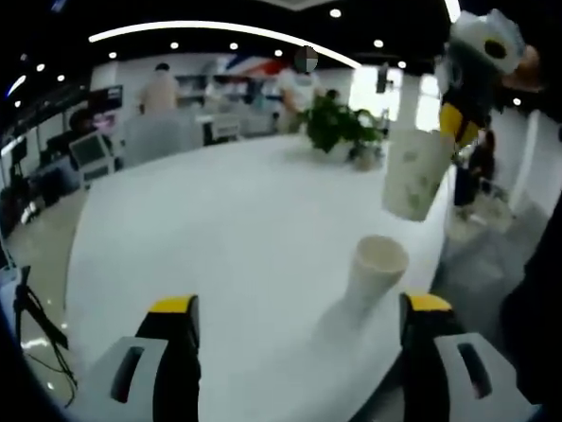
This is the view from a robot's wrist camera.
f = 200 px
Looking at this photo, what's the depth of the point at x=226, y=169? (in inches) Roughly 30.0 inches
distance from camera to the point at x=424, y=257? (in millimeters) Roughly 359 millimeters
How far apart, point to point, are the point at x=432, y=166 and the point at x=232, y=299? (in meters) Roughly 0.308 meters
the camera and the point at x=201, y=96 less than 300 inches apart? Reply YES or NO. YES
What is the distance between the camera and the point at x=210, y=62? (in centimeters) Roughly 377.7 centimeters
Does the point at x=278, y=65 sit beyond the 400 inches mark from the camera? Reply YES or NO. NO
